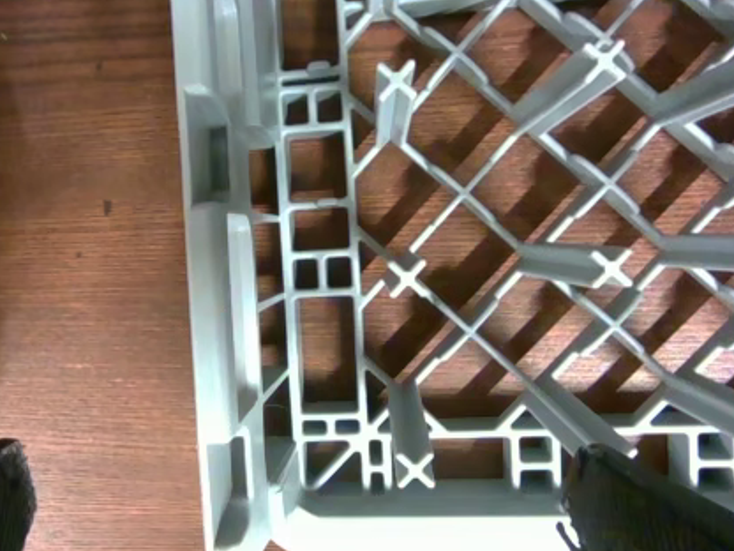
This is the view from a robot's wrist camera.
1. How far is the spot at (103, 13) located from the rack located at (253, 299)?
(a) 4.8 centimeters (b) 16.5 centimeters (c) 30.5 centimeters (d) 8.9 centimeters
(b) 16.5 centimeters
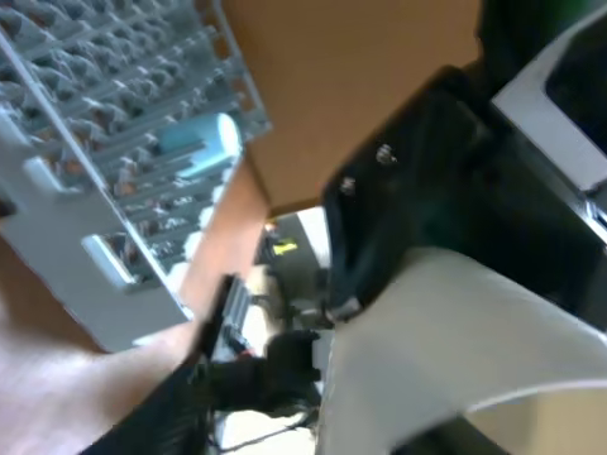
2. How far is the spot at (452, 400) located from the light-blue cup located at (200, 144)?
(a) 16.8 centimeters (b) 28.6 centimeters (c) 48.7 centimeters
(c) 48.7 centimeters
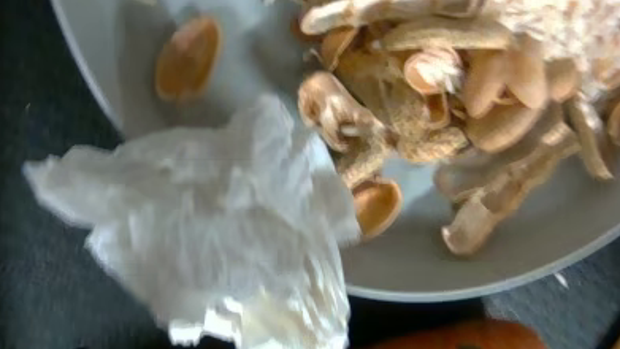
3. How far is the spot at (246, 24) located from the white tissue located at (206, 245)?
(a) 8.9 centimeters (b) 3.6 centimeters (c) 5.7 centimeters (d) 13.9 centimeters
(c) 5.7 centimeters
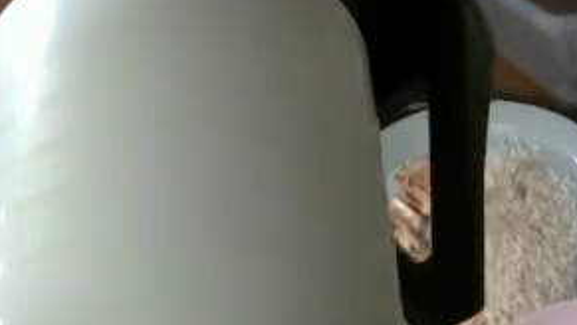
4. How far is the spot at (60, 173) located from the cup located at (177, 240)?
1.7 centimeters
